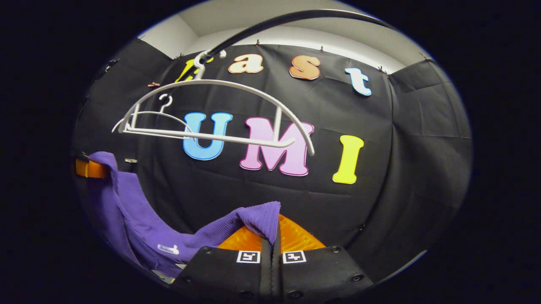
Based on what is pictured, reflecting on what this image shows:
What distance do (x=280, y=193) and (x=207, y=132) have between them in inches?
20.83

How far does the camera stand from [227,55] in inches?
26.07

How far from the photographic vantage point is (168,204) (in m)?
0.706

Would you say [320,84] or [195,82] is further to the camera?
[320,84]

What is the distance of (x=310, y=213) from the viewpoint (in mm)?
667

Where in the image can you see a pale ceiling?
(253, 21)

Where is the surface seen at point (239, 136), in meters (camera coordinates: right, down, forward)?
(-0.164, -0.110, 0.665)

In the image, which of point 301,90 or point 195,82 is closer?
point 195,82

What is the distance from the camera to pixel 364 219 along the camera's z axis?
66.8 cm

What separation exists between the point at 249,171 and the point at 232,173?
9.2 cm

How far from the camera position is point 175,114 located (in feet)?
2.203

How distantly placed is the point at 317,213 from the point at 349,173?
1.011 feet

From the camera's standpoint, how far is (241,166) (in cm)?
65.9

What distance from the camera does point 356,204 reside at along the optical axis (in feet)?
2.168

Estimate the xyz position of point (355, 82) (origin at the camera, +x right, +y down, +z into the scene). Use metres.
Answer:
(0.547, -0.533, 0.633)

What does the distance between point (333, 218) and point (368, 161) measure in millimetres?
430

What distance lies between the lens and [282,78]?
65.8 cm
